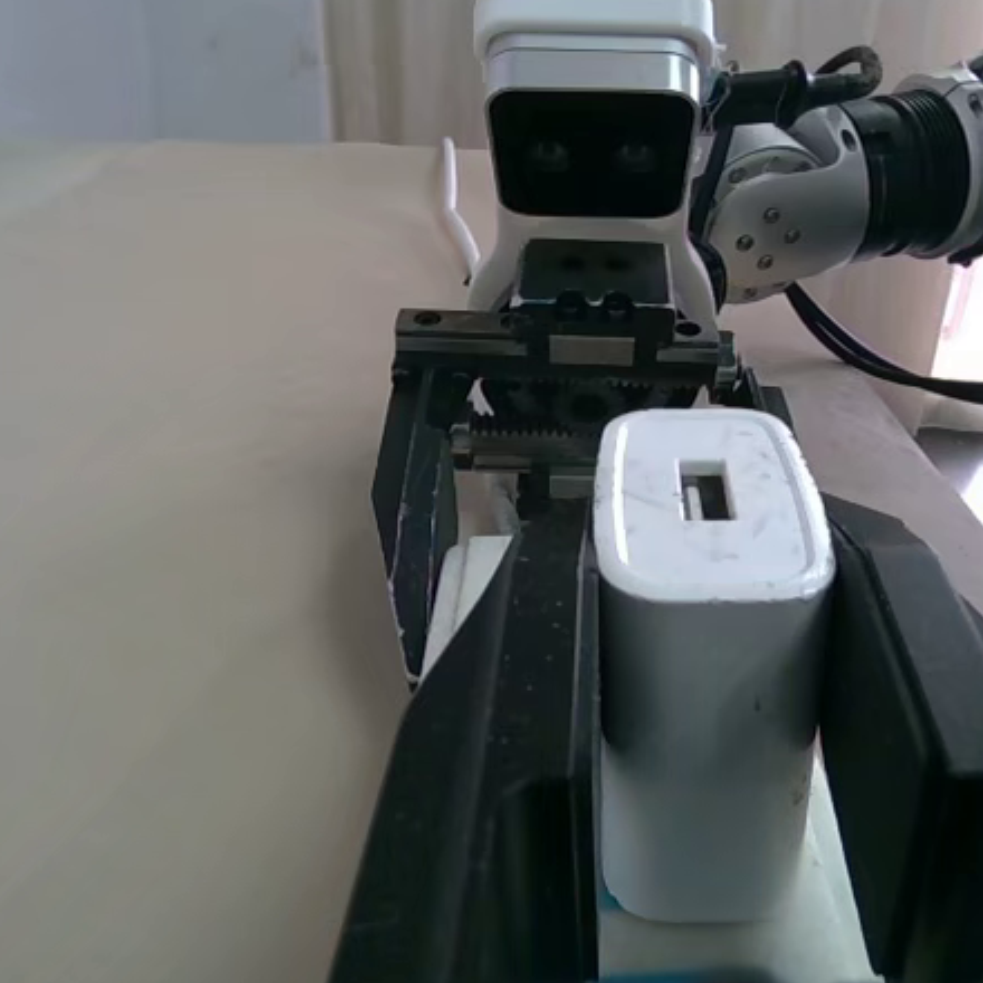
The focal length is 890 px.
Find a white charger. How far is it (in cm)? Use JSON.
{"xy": [711, 526], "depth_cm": 8.4}
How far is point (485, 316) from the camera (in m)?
0.207
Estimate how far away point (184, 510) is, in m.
0.235
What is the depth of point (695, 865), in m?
0.093
